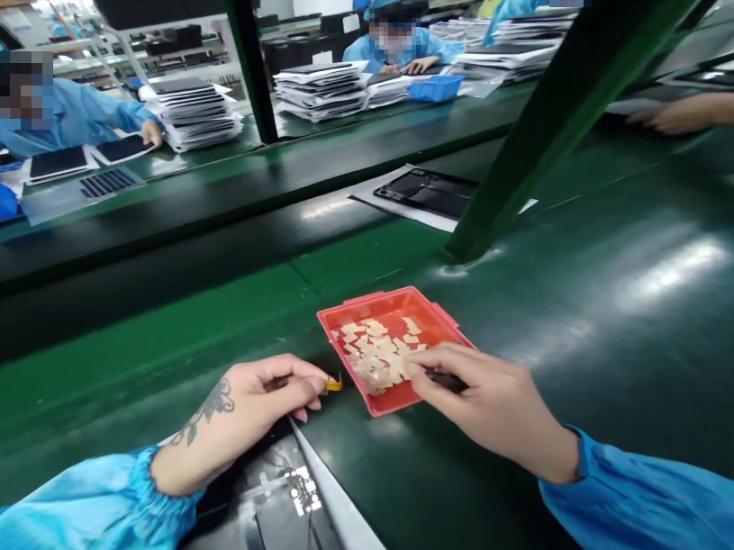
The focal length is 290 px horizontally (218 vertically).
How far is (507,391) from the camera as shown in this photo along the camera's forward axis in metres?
0.22

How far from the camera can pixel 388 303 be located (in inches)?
15.89

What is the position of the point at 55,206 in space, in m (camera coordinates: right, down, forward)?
(-0.776, -0.229, 0.541)

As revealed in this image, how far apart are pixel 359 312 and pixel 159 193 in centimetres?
75.3

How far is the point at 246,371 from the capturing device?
0.20 metres

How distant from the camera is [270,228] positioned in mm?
521

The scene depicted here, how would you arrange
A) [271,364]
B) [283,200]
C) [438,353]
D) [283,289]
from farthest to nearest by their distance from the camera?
[283,200], [283,289], [438,353], [271,364]

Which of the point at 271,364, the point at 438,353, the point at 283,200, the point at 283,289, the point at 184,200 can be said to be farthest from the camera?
the point at 184,200

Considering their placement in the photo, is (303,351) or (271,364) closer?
(271,364)

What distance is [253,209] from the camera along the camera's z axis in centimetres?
54.6

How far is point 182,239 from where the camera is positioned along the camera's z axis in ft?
1.55

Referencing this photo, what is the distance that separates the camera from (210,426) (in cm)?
17.1

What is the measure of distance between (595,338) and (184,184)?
3.140ft

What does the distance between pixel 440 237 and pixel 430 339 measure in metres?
0.24

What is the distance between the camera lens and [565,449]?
0.747 ft

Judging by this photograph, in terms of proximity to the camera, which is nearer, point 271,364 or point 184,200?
point 271,364

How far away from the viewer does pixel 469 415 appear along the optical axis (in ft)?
0.73

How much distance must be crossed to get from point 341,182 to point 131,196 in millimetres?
573

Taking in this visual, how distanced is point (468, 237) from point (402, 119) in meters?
0.82

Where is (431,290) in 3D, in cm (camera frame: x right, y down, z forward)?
(8.4, 2.8, 43.9)

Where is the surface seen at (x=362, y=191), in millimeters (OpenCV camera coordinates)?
(-13, -237, 618)

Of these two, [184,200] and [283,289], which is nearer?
[283,289]

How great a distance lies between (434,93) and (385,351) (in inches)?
43.62
